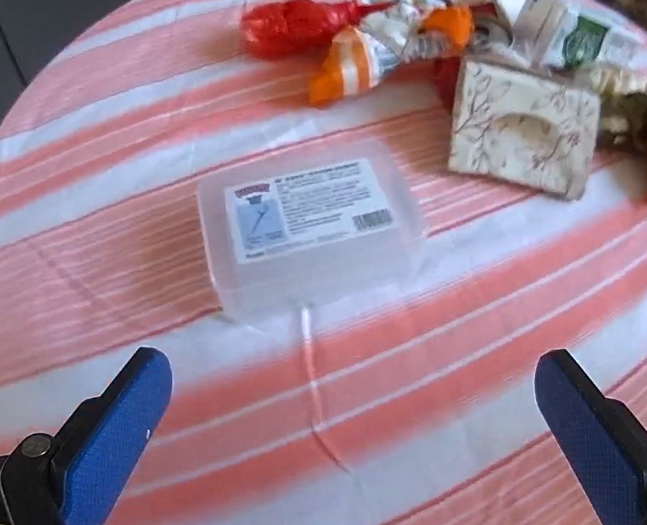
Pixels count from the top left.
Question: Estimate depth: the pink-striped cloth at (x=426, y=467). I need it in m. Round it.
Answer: about 0.14 m

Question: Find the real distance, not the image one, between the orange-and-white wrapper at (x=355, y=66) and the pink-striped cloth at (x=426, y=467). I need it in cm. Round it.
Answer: about 18 cm

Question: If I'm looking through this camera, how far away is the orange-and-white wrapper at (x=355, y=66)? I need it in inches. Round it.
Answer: about 8 in

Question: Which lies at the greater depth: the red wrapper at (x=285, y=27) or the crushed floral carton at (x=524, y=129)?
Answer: the red wrapper

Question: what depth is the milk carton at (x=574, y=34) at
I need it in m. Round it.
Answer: about 0.20 m

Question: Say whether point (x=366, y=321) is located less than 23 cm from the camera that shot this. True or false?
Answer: true

